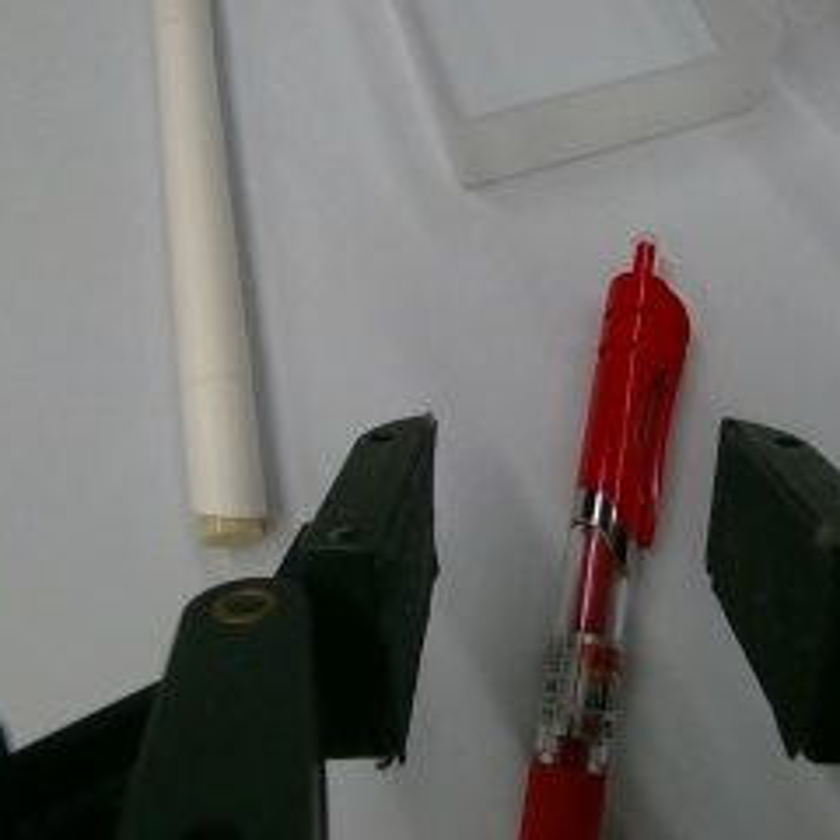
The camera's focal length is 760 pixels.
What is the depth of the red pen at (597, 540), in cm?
13.4
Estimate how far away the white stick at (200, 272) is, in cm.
14.5
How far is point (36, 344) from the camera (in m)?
0.15
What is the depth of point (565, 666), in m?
0.12
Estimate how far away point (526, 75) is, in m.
0.17
